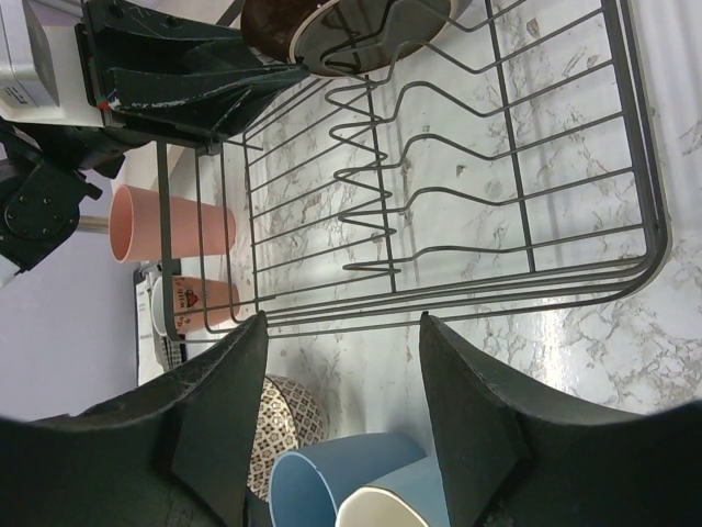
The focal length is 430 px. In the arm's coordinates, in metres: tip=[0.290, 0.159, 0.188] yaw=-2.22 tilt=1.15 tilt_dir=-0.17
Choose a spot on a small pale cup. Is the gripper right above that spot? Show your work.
Small pale cup: at (197, 303)
Where the gripper would land: (545, 310)
Offset right in the picture ≈ -0.363 m
Offset up in the picture ≈ 0.005 m
Picture right, in the arm's axes = (cos(yaw), sin(yaw)) = (cos(-2.22), sin(-2.22)) = (-0.605, -0.797)
Picture up, in the arm's axes = (-sin(yaw), cos(yaw)) = (0.797, -0.605)
Move = offset right · picture right + offset up · picture up = -0.363 · (-0.605, -0.797) + 0.005 · (0.797, -0.605) = (0.224, 0.286) m
Target = tip + move = (0.290, 0.159) + (0.224, 0.286) = (0.514, 0.445) m
Distance to move = √(0.224² + 0.286²) = 0.363 m
Lined up (within 0.02 m)? 0.363 ≥ 0.02, so no
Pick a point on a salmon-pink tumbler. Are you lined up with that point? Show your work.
Salmon-pink tumbler: at (185, 226)
Where the gripper would land: (545, 310)
Offset right in the picture ≈ -0.371 m
Offset up in the picture ≈ 0.092 m
Picture right, in the arm's axes = (cos(yaw), sin(yaw)) = (cos(-2.22), sin(-2.22)) = (-0.605, -0.797)
Picture up, in the arm's axes = (-sin(yaw), cos(yaw)) = (0.797, -0.605)
Move = offset right · picture right + offset up · picture up = -0.371 · (-0.605, -0.797) + 0.092 · (0.797, -0.605) = (0.298, 0.240) m
Target = tip + move = (0.290, 0.159) + (0.298, 0.240) = (0.588, 0.399) m
Distance to move = √(0.298² + 0.240²) = 0.383 m
Lined up (within 0.02 m)? 0.383 ≥ 0.02, so no
